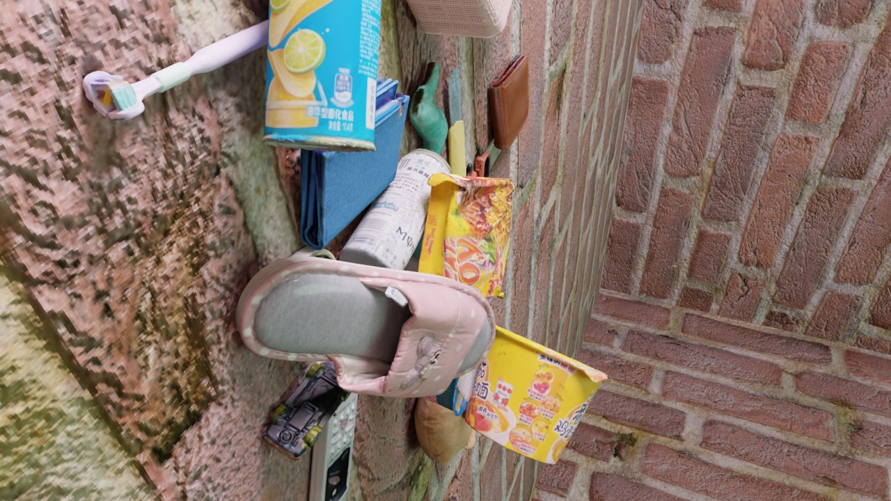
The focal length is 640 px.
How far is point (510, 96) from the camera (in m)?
0.926
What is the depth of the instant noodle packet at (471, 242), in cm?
62.3
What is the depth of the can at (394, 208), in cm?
61.5
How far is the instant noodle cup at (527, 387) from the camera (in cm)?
69.0
